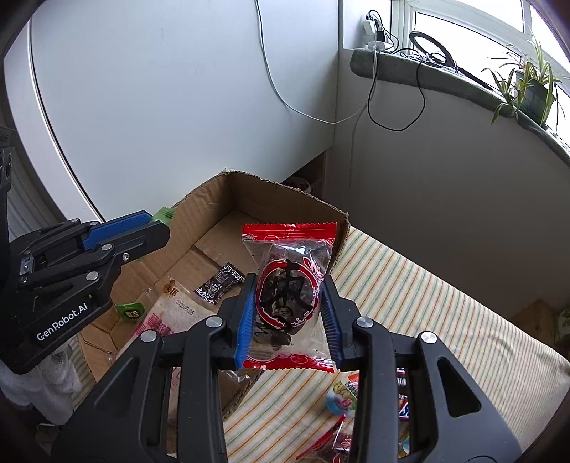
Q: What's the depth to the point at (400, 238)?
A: About 67.3 centimeters.
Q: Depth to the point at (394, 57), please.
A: About 36.1 centimeters.
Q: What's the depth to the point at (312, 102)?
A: About 47.5 centimeters.
